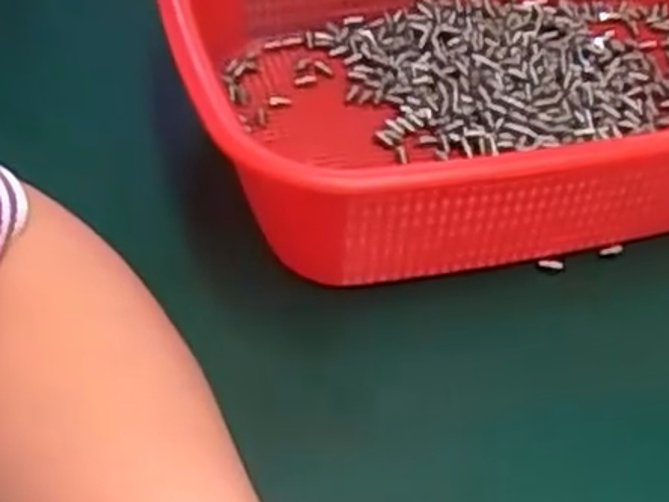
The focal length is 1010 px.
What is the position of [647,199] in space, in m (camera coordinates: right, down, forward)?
(0.125, -0.021, 0.395)

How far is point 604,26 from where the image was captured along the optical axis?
1.750 ft

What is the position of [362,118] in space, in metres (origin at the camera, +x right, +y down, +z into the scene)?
(0.015, -0.061, 0.479)

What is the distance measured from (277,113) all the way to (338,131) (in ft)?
0.10

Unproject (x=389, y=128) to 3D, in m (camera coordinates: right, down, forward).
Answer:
(0.027, -0.055, 0.470)

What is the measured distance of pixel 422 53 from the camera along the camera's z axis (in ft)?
1.65

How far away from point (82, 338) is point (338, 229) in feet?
0.32

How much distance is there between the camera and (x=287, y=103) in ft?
1.60

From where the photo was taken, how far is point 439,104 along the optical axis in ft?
1.56

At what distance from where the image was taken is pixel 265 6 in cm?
52.5

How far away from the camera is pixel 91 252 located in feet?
1.10

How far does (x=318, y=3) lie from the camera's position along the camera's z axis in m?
0.53

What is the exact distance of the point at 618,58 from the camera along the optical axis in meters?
0.51

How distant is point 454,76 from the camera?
0.49 meters

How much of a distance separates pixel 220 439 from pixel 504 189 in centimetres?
14.1
